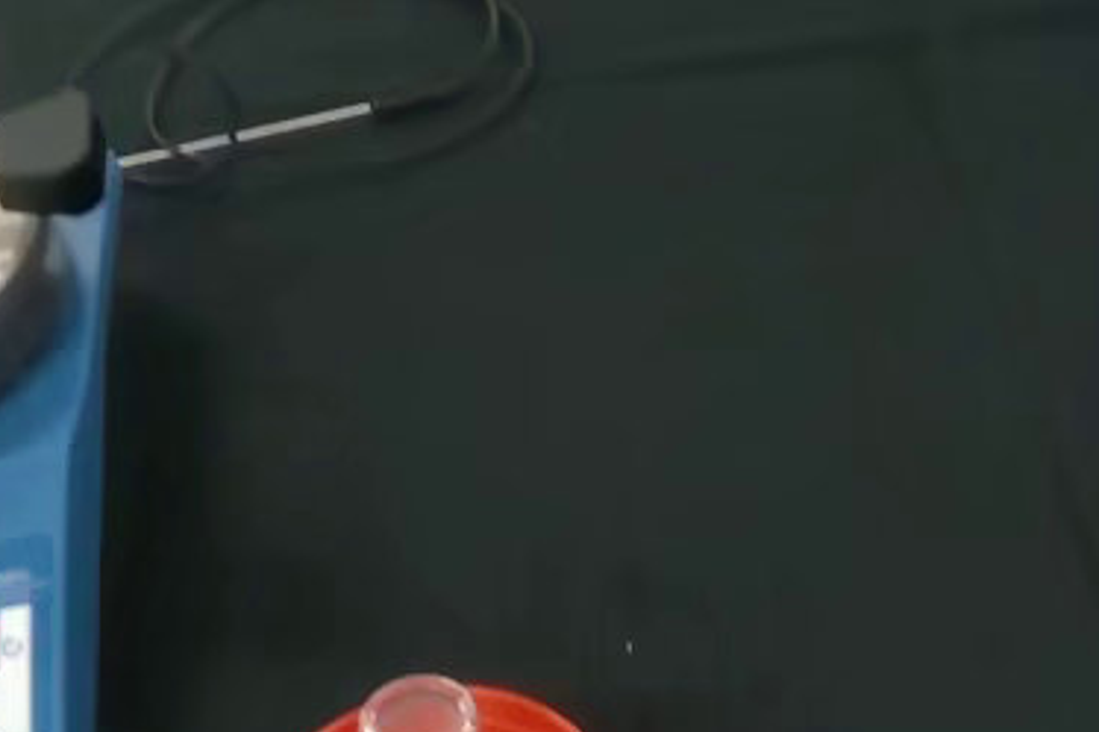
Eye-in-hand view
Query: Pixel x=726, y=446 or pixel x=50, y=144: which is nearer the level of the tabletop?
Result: pixel x=726, y=446
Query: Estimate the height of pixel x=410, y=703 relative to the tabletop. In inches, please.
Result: ~3.7 inches
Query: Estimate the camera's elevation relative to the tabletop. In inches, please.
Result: ~17.1 inches
